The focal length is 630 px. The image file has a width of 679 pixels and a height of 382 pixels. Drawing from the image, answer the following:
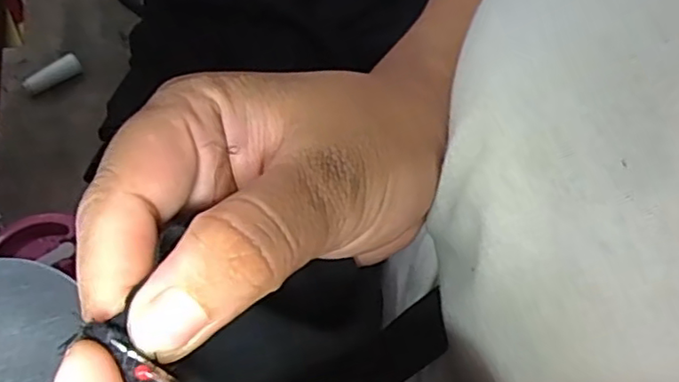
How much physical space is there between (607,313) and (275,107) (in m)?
0.098

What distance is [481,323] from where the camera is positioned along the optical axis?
188 mm

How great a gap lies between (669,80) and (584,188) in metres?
0.030

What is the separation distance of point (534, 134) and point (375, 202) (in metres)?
0.044

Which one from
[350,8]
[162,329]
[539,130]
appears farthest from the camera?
[350,8]

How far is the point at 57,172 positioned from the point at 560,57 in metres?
1.240

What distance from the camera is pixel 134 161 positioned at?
0.153 m

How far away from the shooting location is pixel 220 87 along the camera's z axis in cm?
17.6

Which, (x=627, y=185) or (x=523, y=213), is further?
(x=523, y=213)

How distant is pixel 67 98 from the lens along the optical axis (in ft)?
4.247

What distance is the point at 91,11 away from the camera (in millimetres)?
1513

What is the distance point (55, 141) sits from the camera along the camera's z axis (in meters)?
1.252

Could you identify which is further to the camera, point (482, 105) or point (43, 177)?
point (43, 177)

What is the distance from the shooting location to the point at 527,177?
0.160m

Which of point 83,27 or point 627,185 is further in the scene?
point 83,27

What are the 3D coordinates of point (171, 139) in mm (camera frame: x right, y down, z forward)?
(-43, -13, 160)

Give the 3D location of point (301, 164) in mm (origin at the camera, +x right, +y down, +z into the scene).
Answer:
(-10, -7, 159)

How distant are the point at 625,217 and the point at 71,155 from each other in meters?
1.271

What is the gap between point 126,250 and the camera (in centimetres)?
14.2

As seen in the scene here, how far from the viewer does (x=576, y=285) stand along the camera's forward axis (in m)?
0.148

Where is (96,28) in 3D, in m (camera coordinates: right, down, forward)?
(-0.560, -0.374, 1.449)

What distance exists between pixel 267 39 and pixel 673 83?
43.1cm

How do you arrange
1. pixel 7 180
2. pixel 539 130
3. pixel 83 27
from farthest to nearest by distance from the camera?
pixel 83 27 → pixel 7 180 → pixel 539 130
